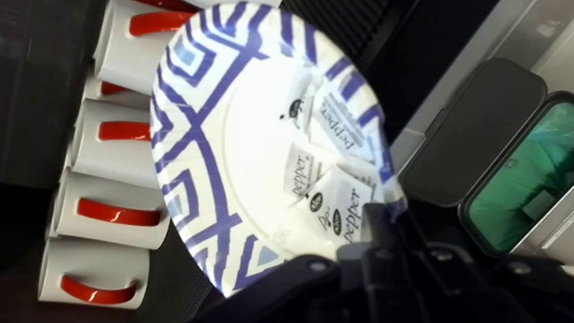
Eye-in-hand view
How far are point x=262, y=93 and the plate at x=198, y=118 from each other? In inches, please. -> 1.4 inches
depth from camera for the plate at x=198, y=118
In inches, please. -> 8.6 inches
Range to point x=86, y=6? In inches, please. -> 21.2 inches
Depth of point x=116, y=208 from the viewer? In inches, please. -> 19.8 inches
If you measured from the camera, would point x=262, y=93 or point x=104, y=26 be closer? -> Point x=262, y=93
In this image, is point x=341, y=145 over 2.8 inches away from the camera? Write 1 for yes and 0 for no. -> 1
